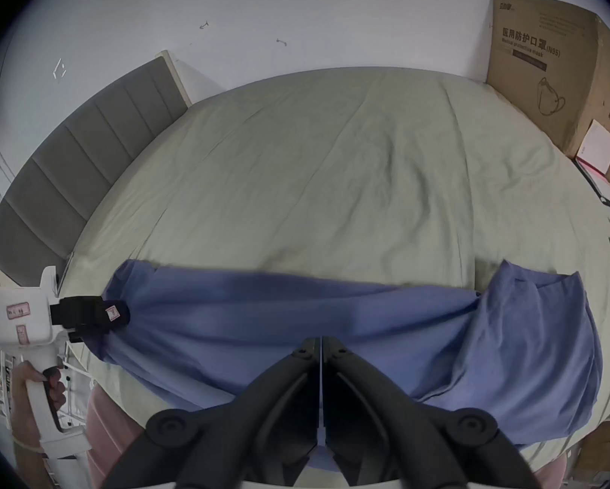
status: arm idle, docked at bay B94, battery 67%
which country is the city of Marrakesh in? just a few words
It's in Morocco

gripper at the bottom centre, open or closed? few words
Closed, or nearly so

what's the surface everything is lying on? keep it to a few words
A bed with a greenish sheet

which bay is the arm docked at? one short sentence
The arm is docked at bay B94.

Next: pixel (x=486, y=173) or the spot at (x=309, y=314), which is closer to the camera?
the spot at (x=309, y=314)

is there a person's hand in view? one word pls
Yes

